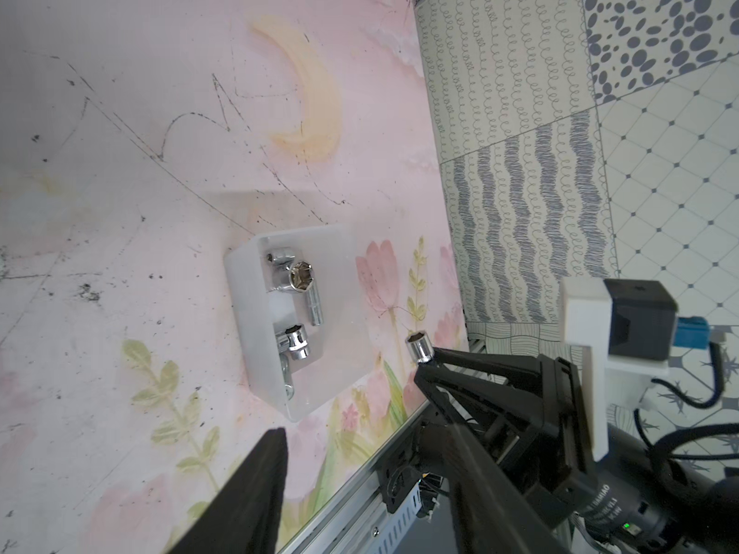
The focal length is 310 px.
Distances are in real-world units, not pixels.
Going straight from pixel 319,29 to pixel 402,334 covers 42 cm.
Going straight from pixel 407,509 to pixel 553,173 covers 59 cm.
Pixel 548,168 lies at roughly 58 cm from the camera.
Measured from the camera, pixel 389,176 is 50 cm away.
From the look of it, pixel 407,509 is 46 cm from the camera.
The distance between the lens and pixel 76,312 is 21 cm.
